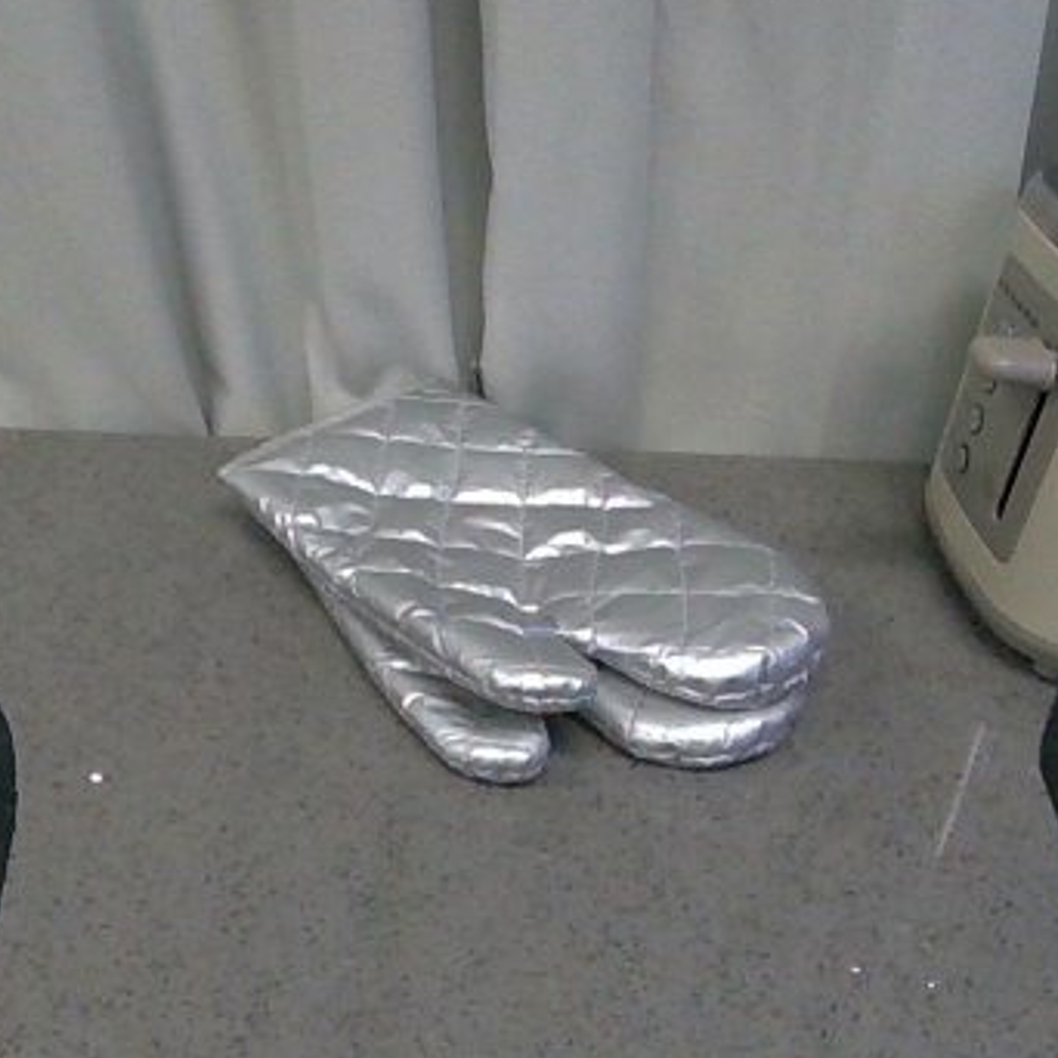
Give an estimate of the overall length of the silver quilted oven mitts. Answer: Approximately 28 centimeters
